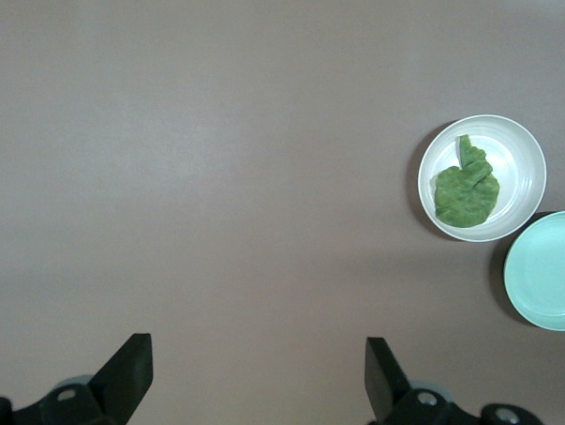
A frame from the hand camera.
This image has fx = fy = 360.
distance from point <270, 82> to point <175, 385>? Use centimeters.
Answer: 54.8 cm.
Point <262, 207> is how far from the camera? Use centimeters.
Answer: 60.4 cm.
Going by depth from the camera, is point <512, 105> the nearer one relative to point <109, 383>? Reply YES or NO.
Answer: NO.
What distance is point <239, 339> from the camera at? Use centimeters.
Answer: 63.0 cm.
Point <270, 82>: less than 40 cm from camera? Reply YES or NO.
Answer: NO.
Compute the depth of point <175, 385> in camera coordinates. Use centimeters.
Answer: 64.3 cm.
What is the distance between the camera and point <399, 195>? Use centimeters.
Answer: 59.5 cm.
